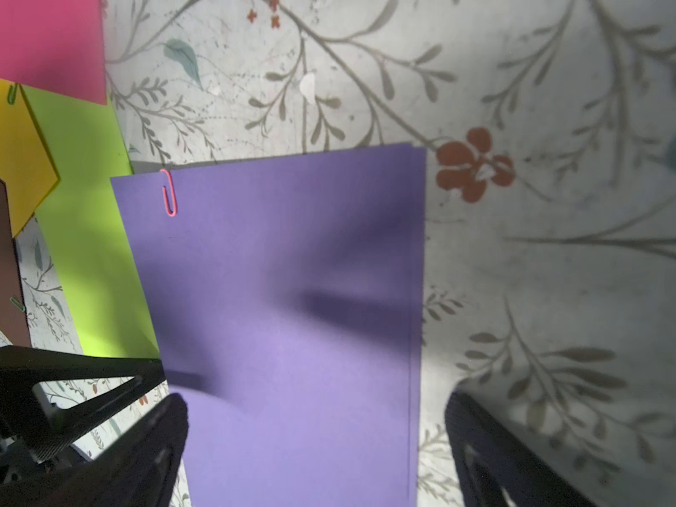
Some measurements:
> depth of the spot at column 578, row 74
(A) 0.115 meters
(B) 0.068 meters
(B)
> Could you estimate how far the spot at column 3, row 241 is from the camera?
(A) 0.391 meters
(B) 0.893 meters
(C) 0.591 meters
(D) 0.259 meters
(D)
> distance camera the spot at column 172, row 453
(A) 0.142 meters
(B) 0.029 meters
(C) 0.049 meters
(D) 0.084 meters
(D)
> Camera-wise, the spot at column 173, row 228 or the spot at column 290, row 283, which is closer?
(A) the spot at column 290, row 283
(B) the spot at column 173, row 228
(A)
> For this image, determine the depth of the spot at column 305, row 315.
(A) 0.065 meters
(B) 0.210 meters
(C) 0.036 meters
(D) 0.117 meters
(D)
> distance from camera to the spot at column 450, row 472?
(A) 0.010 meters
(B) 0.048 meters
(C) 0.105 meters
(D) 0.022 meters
(C)
